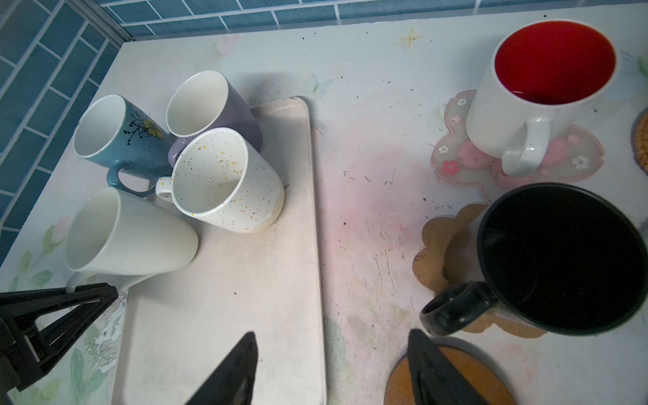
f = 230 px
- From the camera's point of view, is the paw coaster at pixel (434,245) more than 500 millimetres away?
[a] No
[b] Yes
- a
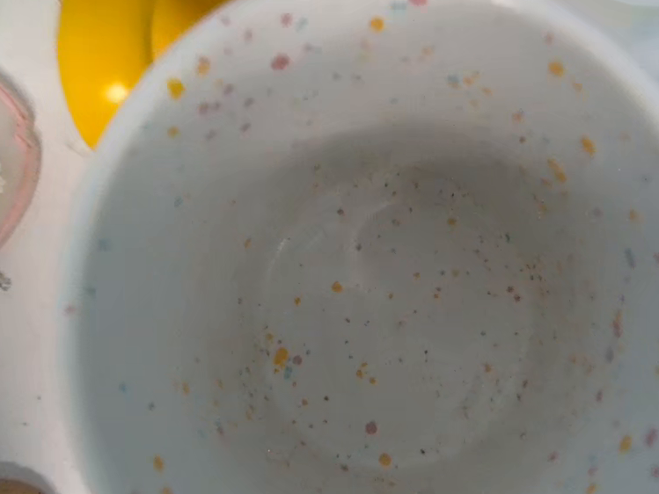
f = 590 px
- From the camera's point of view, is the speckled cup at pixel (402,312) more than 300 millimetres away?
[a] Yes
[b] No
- b
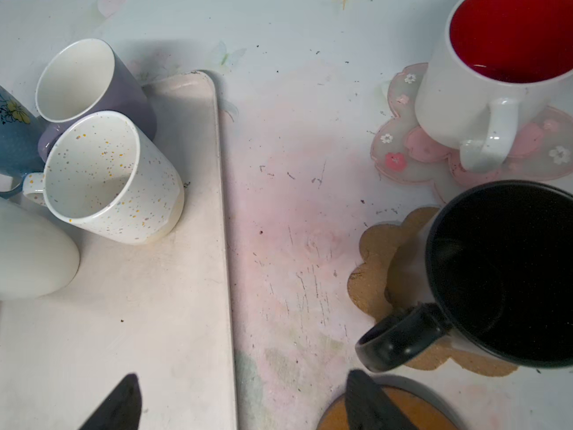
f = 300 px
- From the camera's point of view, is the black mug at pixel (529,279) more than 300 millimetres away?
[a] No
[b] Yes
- a
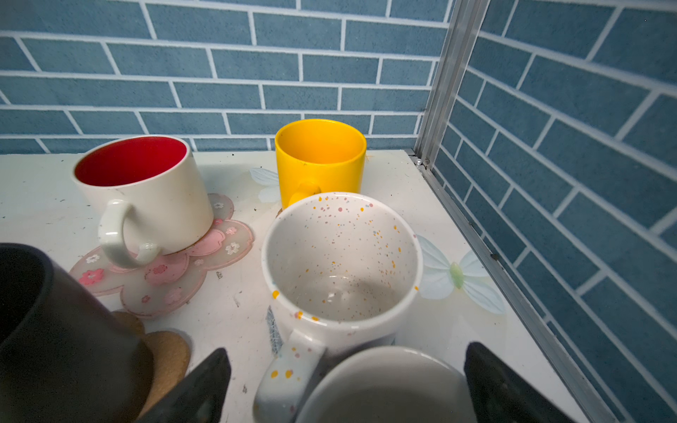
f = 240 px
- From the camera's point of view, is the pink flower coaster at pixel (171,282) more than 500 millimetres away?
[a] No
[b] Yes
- a
